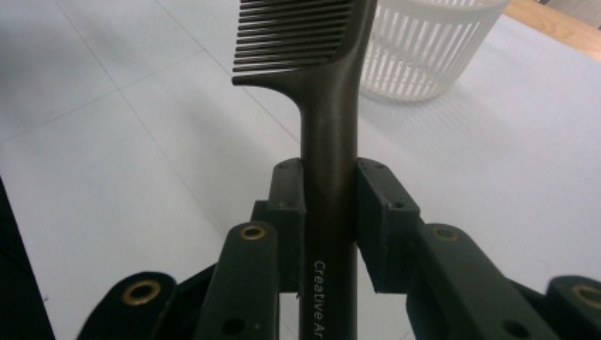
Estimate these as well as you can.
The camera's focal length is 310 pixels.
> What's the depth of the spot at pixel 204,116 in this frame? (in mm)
269 mm from the camera.
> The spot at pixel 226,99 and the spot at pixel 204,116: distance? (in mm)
About 26 mm apart.
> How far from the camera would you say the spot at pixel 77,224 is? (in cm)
Estimated at 21.7 cm.
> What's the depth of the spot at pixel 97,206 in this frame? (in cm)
Approximately 22.4 cm.
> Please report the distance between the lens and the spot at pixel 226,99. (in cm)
It's roughly 28.1 cm from the lens.
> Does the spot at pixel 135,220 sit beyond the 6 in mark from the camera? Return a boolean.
True
